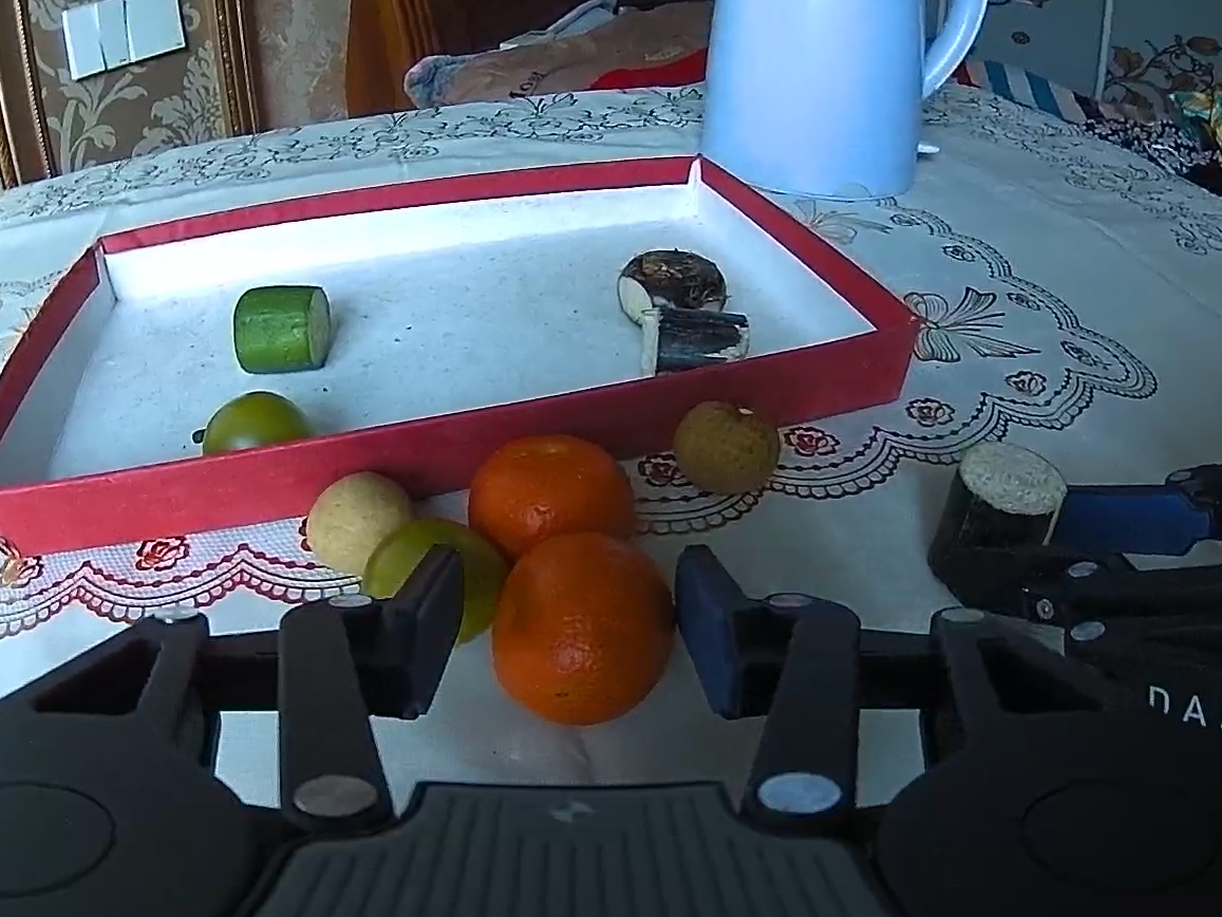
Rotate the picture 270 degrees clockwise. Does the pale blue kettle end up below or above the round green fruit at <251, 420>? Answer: Above
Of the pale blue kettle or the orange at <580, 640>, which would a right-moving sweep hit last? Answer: The pale blue kettle
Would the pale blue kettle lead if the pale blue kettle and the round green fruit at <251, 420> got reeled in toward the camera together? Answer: No
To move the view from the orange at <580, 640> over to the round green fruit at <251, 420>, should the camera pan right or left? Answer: Left
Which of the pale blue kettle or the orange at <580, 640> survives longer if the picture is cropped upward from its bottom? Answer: The pale blue kettle
